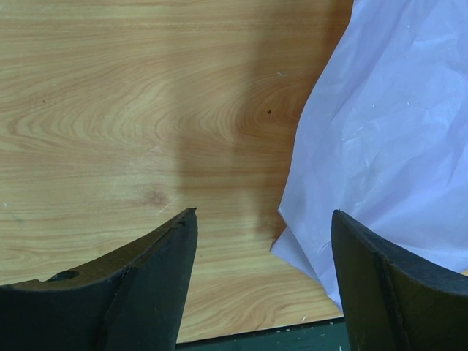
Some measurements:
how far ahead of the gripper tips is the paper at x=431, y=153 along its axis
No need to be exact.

2 inches

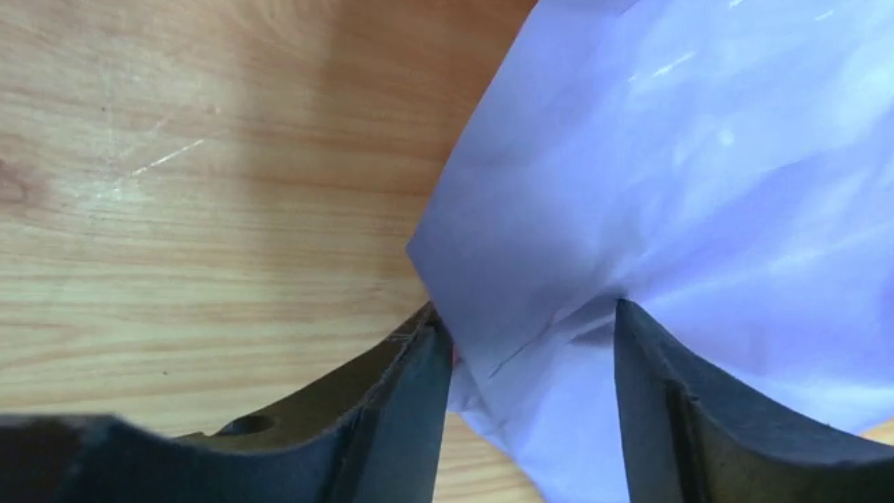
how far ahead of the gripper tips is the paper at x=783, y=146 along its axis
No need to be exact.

1 inch

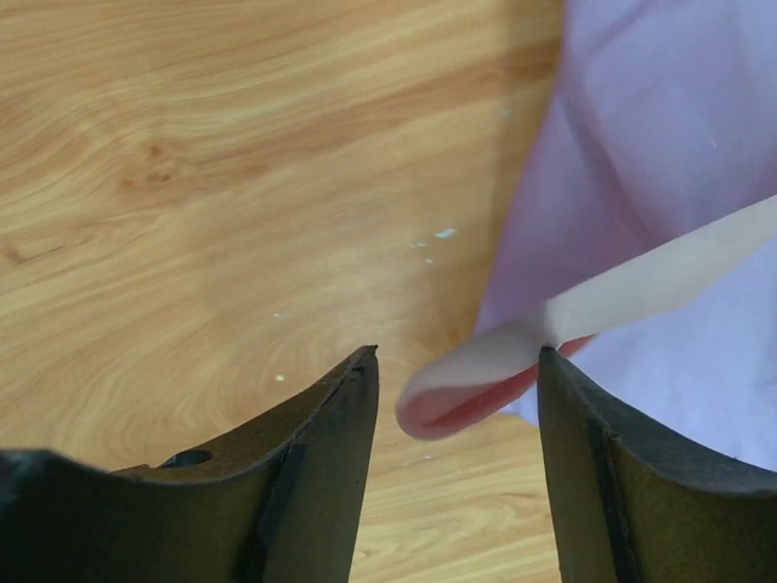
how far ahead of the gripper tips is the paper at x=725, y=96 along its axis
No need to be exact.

4 inches

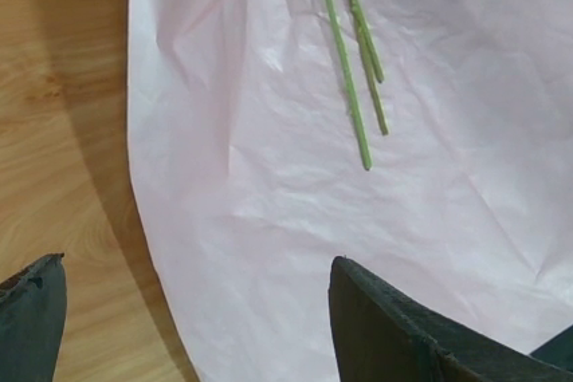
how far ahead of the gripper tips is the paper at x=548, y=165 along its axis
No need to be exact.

9 inches

